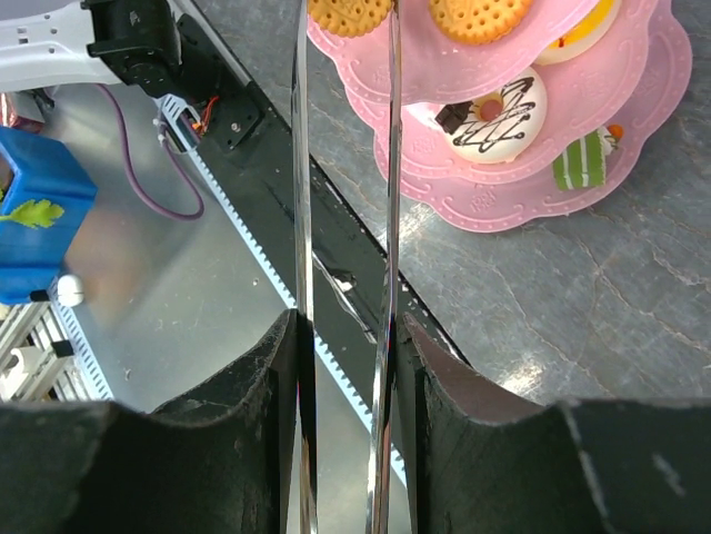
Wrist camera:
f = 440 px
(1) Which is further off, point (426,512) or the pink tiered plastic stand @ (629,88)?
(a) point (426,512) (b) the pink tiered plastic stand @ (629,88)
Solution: (b) the pink tiered plastic stand @ (629,88)
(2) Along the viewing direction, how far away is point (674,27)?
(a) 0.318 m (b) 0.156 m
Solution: (a) 0.318 m
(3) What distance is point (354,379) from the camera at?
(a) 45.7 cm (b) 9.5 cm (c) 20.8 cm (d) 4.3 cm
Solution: (a) 45.7 cm
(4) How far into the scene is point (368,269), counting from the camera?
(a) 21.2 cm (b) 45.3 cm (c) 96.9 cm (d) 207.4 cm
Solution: (b) 45.3 cm
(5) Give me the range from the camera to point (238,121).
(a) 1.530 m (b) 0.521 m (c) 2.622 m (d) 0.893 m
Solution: (b) 0.521 m
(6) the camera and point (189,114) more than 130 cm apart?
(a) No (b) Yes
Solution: (a) No
